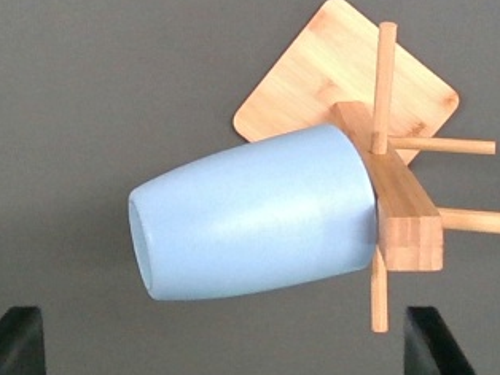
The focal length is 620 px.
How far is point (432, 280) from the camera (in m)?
0.622
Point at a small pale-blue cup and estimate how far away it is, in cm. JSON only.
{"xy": [271, 213], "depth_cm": 27.6}
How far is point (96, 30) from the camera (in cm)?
60.4
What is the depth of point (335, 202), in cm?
28.4
